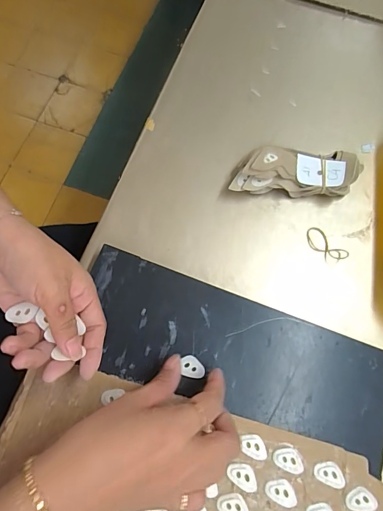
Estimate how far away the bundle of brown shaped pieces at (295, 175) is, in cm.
41.1
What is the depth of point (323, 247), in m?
0.393
